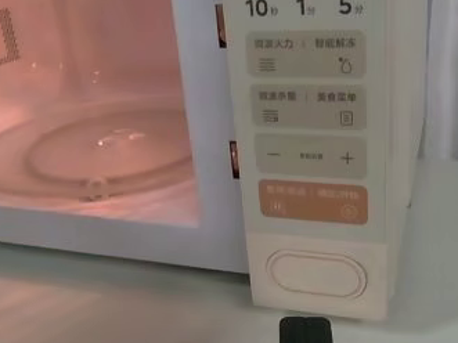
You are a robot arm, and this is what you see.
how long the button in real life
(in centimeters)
It measures roughly 5.7 centimeters.

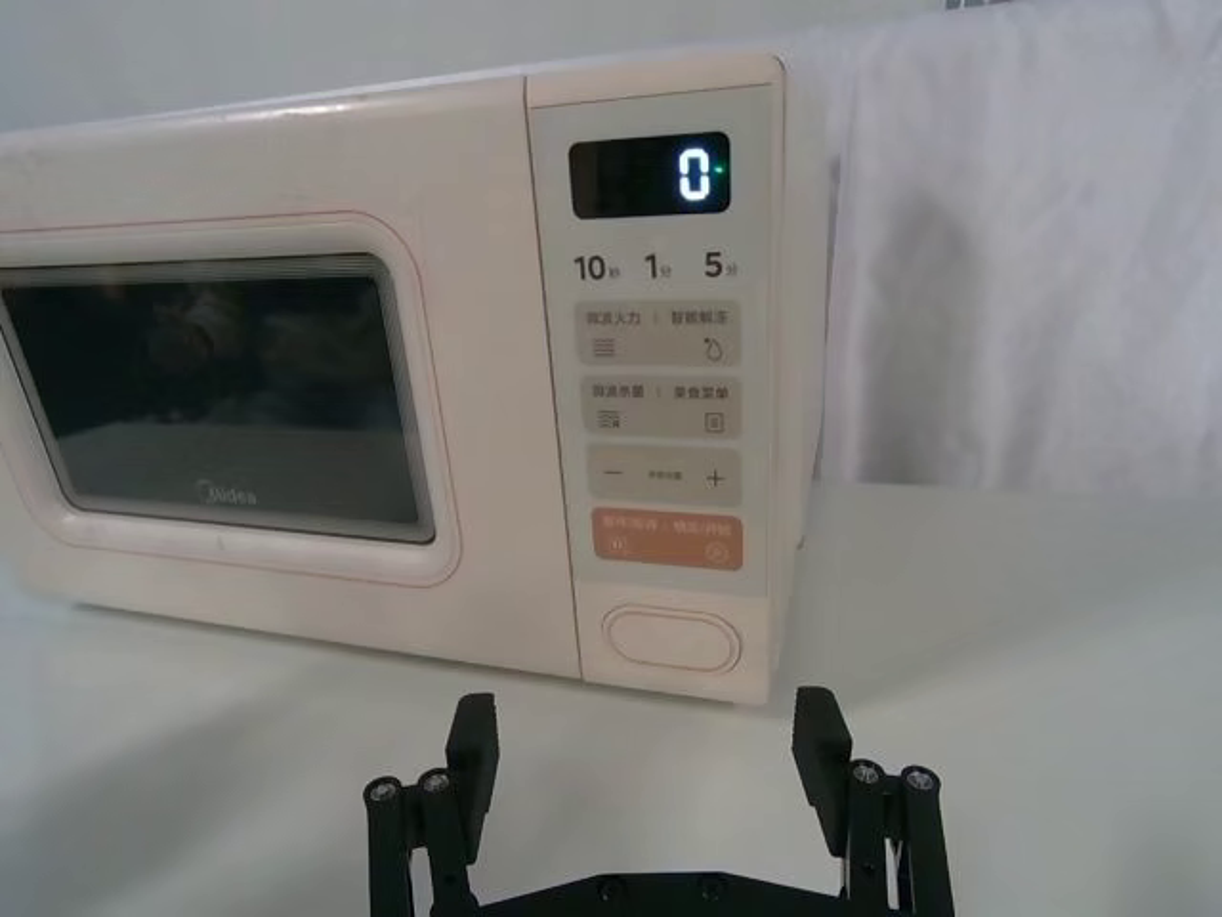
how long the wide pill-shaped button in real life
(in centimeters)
It measures roughly 5.7 centimeters.

